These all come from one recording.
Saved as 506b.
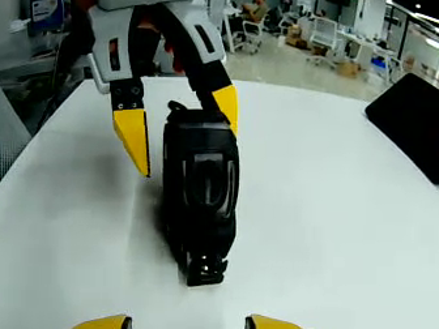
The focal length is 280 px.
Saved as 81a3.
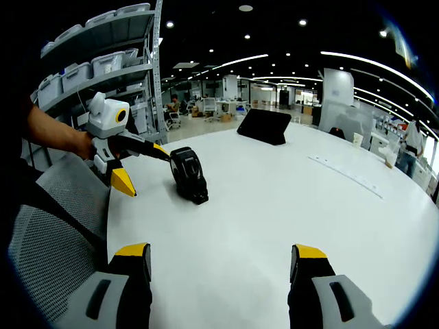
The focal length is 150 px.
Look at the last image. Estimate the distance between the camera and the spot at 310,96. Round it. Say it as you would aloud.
Four hundred eleven centimetres.
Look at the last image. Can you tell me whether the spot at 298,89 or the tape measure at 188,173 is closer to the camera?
The tape measure at 188,173.
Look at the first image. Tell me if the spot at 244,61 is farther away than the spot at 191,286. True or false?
True.
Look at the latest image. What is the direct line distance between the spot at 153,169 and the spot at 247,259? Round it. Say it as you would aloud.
Thirty-four centimetres.
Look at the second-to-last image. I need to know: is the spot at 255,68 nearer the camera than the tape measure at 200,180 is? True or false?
False.
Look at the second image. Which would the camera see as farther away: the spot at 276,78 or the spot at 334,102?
The spot at 276,78.
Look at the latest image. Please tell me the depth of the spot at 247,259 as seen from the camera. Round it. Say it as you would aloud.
Sixteen centimetres.
